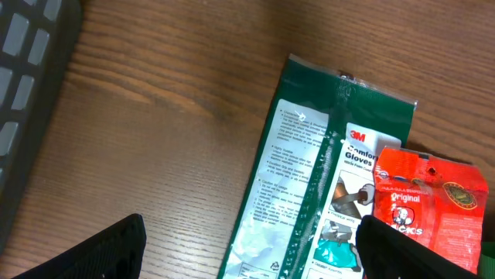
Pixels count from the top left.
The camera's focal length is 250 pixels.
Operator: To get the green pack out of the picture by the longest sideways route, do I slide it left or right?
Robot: left
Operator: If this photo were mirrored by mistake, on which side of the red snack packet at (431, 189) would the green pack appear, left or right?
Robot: right
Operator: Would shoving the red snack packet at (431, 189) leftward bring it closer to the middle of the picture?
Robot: yes
